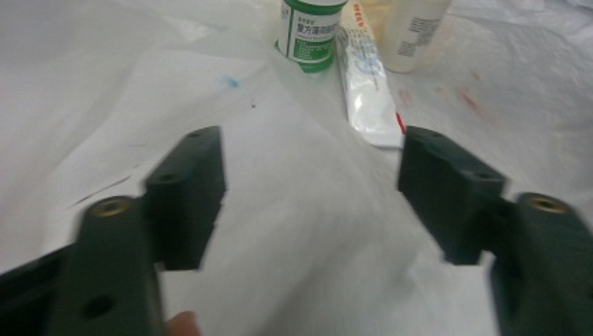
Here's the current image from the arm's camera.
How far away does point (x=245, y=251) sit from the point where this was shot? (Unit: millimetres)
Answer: Approximately 119 millimetres.
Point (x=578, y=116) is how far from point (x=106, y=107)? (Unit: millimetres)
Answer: Approximately 281 millimetres.
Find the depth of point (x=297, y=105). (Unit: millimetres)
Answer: Approximately 168 millimetres.
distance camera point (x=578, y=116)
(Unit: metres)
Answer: Approximately 0.195 metres.
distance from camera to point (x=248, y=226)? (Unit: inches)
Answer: Approximately 4.9 inches.
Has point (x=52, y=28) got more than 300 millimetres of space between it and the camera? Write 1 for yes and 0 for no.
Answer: 0
